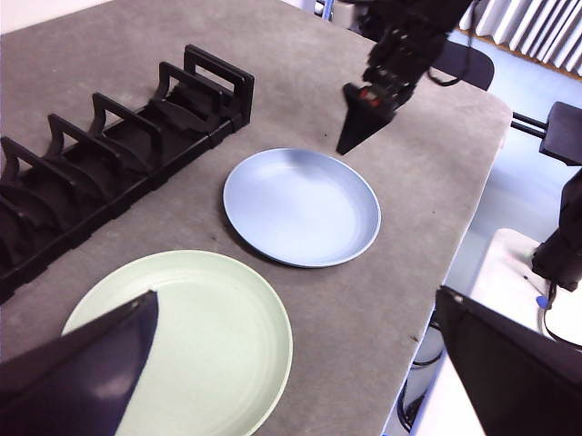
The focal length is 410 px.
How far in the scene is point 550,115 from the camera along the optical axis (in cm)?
156.7

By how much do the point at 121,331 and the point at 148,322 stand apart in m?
0.015

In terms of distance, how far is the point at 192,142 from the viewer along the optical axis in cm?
56.1

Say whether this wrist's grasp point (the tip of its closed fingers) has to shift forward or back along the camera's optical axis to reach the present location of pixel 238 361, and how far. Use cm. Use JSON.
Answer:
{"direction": "forward", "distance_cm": 25.4}

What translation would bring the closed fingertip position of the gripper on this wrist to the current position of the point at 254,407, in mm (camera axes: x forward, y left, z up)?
(222, 38, -135)

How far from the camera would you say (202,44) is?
76.3 centimetres

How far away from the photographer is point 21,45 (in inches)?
25.95

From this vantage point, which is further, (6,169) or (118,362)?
(6,169)

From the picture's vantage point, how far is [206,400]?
0.361m

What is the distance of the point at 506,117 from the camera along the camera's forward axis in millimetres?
787

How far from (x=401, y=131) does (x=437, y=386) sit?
420 mm

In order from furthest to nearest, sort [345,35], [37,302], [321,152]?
1. [345,35]
2. [321,152]
3. [37,302]

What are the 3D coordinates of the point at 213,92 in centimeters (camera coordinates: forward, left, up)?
(55.1, 11.3, 16.9)

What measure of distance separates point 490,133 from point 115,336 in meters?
0.764

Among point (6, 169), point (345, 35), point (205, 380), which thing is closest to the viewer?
point (205, 380)

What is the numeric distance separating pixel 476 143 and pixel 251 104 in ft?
1.271

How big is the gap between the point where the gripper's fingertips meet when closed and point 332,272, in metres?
0.350

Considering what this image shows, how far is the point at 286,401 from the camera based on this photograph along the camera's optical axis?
1.237 feet

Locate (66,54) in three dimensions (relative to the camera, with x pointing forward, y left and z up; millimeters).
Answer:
(665, 371, 263)

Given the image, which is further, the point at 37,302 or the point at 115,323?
the point at 37,302

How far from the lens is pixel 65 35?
2.298ft

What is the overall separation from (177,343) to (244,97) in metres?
0.361

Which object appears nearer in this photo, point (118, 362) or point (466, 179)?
point (118, 362)

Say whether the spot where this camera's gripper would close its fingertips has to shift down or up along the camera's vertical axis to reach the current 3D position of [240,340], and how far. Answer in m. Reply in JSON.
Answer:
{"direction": "down", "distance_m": 0.091}

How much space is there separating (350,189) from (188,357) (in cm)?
30.2

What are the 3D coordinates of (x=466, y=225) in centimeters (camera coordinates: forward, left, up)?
(57.3, -23.3, -1.0)

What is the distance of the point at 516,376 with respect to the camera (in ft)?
0.303
